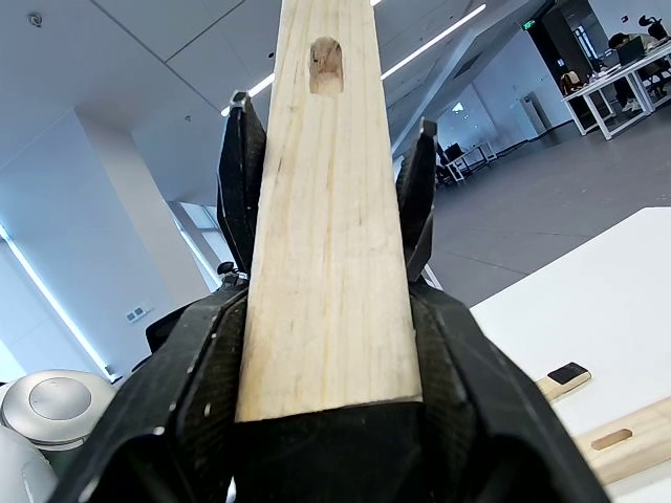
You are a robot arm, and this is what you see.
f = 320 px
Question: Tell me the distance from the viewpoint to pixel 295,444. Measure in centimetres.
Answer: 6.5

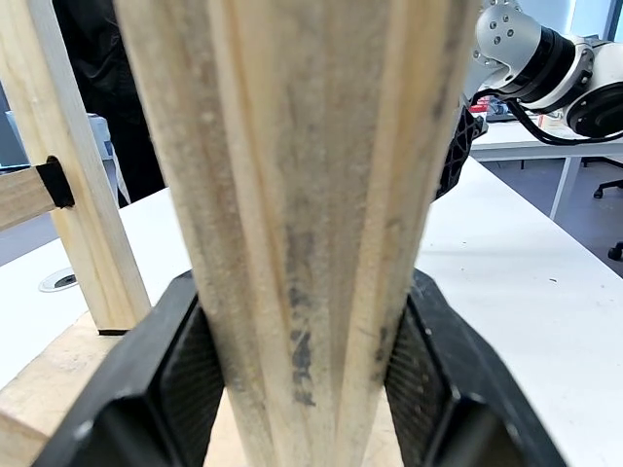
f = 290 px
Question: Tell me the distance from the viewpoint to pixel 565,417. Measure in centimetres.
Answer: 15.9

